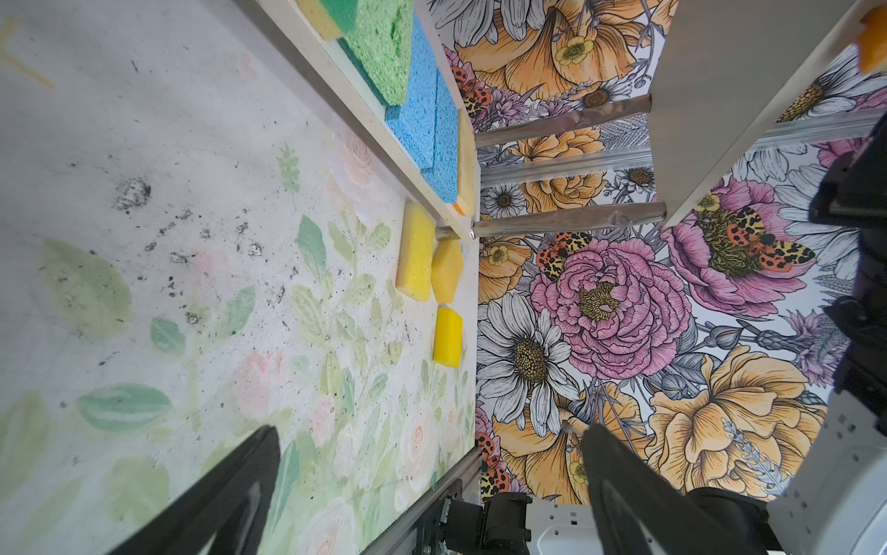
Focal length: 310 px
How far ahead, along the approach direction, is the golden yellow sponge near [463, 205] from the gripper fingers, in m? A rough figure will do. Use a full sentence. Along the gripper's pointing direction, the golden yellow sponge near [463, 205] lies ahead of the fingertips by 0.35 meters.
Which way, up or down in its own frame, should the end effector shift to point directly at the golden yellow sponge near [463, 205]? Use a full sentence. To aim directly at the golden yellow sponge near [463, 205], the end effector must shift, in its own frame, down.
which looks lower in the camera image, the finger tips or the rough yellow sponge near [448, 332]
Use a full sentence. The finger tips are lower in the camera image.
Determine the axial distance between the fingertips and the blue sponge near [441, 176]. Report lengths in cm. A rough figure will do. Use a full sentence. Depth-wise, along the approach, the blue sponge near [441, 176] lies in front of the fingers by 28 centimeters.
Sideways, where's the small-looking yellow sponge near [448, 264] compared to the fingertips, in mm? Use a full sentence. I need to move sideways to line up with the small-looking yellow sponge near [448, 264], and the move is 32 millimeters to the right.
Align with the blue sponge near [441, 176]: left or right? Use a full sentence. Aligning the TCP with the blue sponge near [441, 176] requires a shift to the right.
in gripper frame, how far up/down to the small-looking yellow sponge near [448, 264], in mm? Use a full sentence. The up/down offset of the small-looking yellow sponge near [448, 264] from the tool axis, in the tool frame, is 147 millimeters down.
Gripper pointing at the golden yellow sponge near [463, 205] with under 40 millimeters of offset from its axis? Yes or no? no
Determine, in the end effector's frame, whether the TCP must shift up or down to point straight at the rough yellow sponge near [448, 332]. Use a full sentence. In the gripper's frame, the vertical direction toward the rough yellow sponge near [448, 332] is down.
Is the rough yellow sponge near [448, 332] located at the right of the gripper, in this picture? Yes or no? yes
